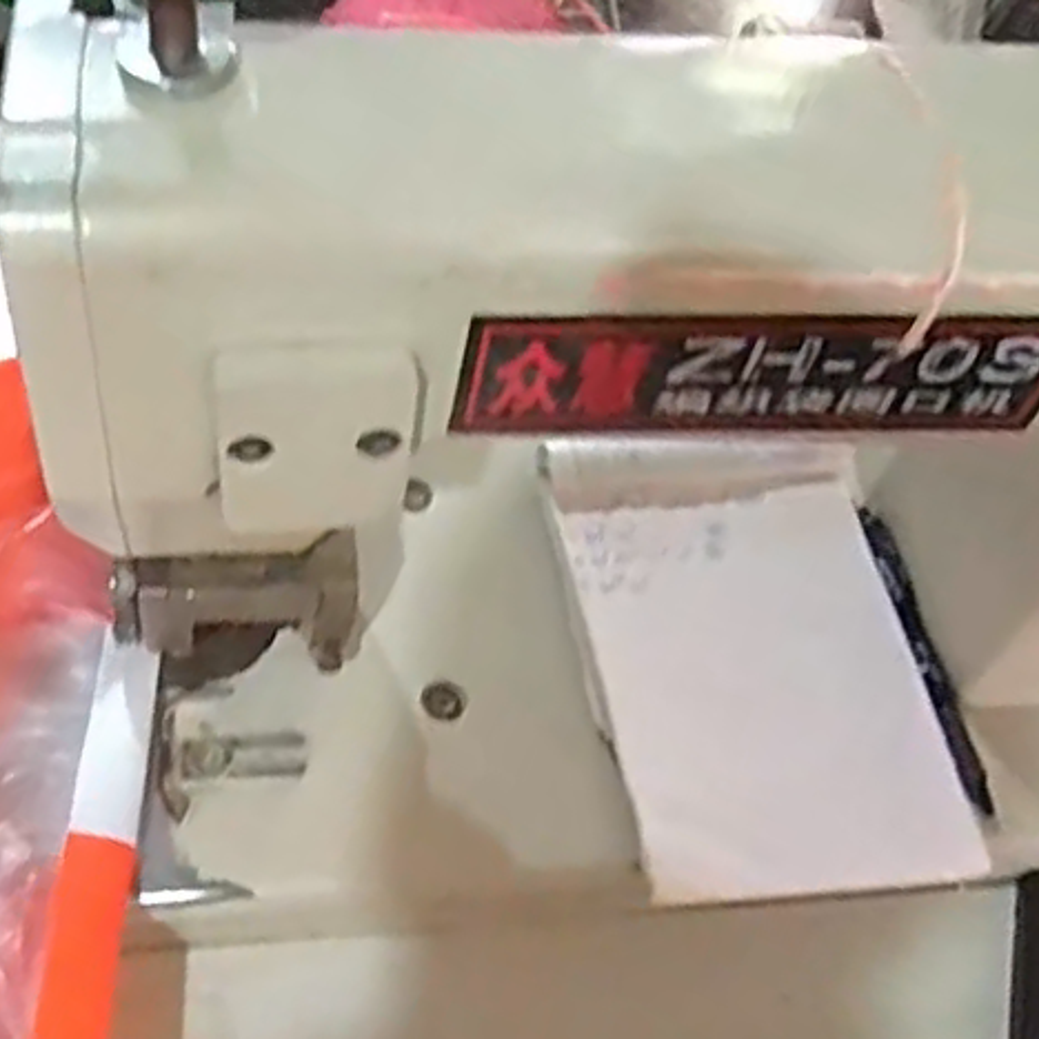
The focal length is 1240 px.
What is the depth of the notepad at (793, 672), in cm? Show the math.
Opposite edges: (688, 441), (829, 894)
Physical span ≈ 18.7 cm
Span in the image = √((829 − 688)² + (894 − 441)²) = 474 px
Distance from the camera = focal length × physical span ÷ span in the image = 1240 × 18.7 ÷ 474 = 48.9 cm
